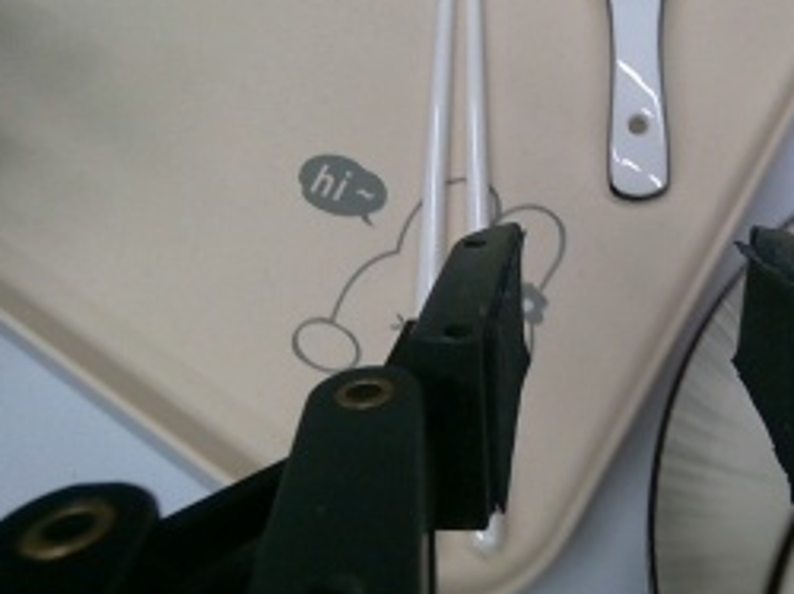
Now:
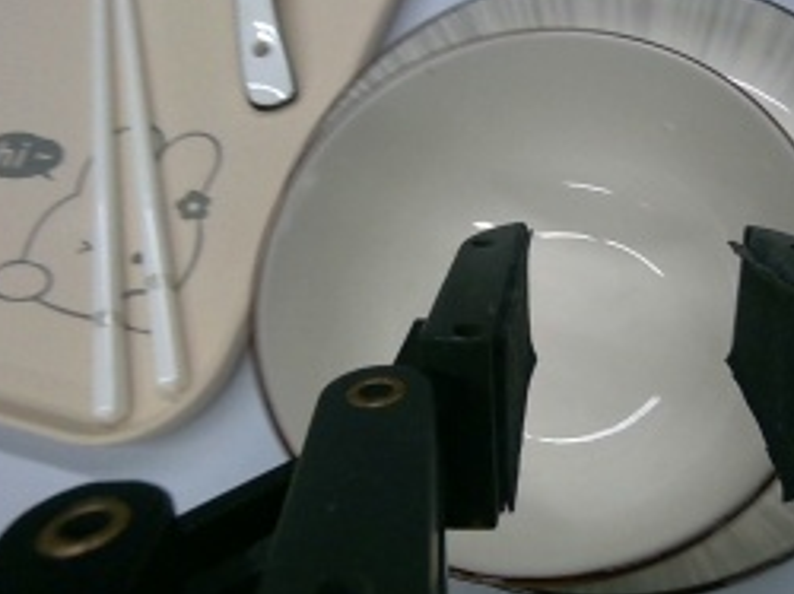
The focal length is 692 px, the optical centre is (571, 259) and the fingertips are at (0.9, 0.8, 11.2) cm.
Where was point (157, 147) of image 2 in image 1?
[492, 215]
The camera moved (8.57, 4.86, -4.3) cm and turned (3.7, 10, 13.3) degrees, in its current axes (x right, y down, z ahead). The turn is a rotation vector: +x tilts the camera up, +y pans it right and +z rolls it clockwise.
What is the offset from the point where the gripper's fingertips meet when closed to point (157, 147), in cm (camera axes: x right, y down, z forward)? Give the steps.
Match in image 1: (492, 215)
Lens distortion: small
Without the rotation = (492, 215) rotated by (-3.7, -10, -13.3) degrees = (364, 293)
Shift in x = 364 - 157 = 207 px
Pixels from centre = 364 - 571 = -207 px
Depth = (focal length * move right - pixels from centre * move ahead) / shift = (692 * 8.57 - (-207) * (-4.3)) / 207 = (5930.44 - 890.1) / 207 = 5040.34 / 207 = 24.3 cm
Right of the camera ≈ -14.7 cm
Down from the camera ≈ -4.0 cm
From the fingertips = (right, down, depth) - fingertips = (-14.7, -4.0, 24.3) - (0.9, 0.8, 11.2) = (-15.6, -4.8, 13.1) cm
Between the fingers? no
